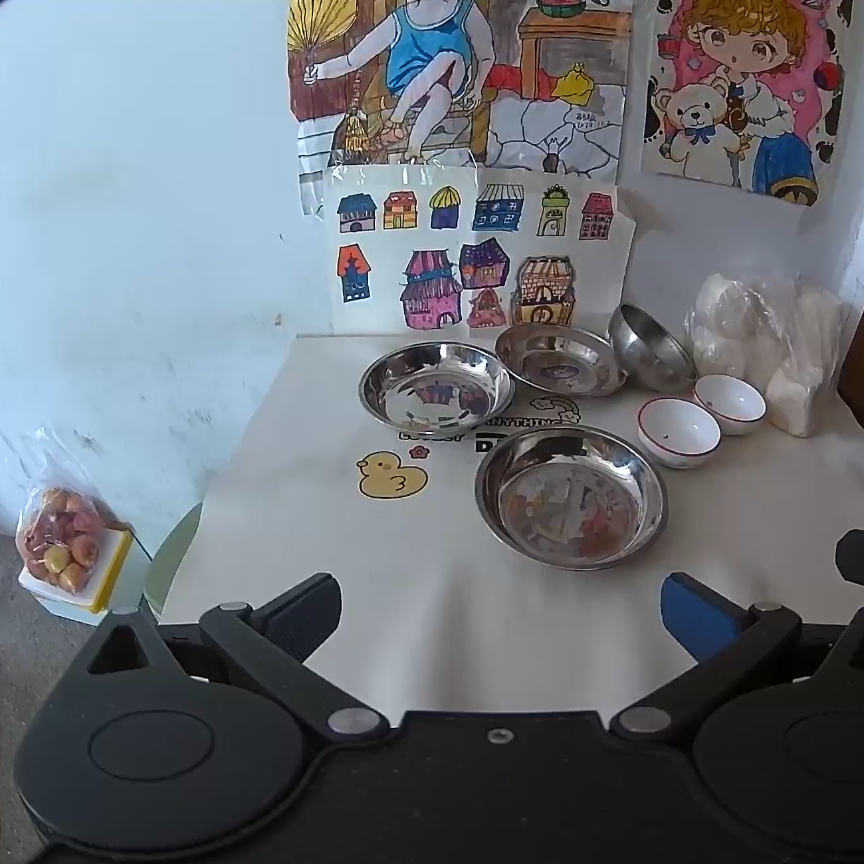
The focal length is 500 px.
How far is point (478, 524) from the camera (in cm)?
41.4
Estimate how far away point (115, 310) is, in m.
0.58
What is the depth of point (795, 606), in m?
0.35
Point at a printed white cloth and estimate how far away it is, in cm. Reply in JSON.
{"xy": [452, 622], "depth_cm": 34.5}
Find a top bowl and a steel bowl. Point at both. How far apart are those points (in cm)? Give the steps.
Top bowl: at (645, 349), depth ≈ 51.7 cm
Steel bowl: at (570, 496), depth ≈ 42.9 cm
Offset in the image plane ≈ 18.0 cm
Depth offset = 51.7 − 42.9 = 8.8 cm
Straight-line distance = √(offset in the image plane² + depth offset²) = √(18.0² + 8.8²) = 20.0 cm
